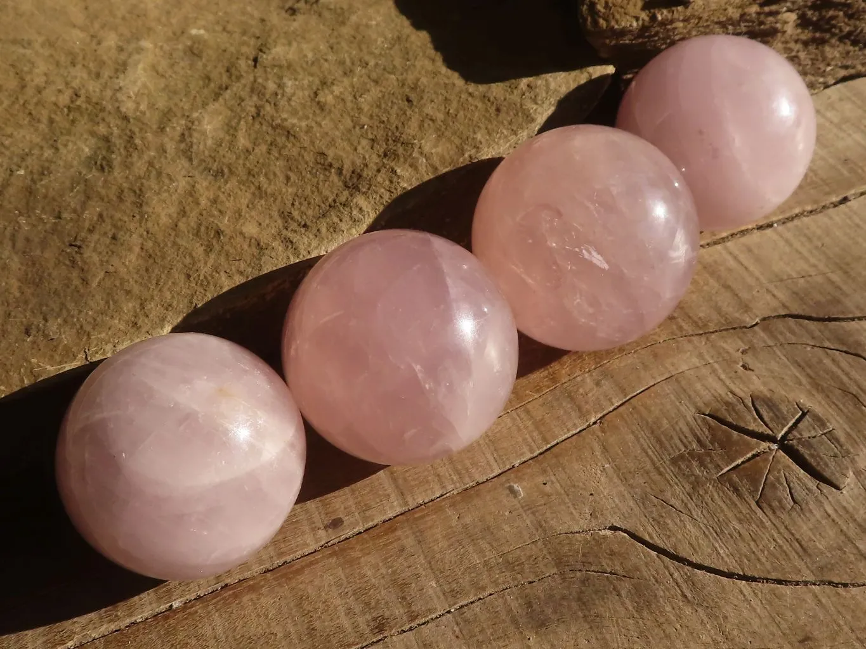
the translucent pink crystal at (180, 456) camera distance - 9.8 in
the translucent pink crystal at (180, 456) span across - 2.2 in
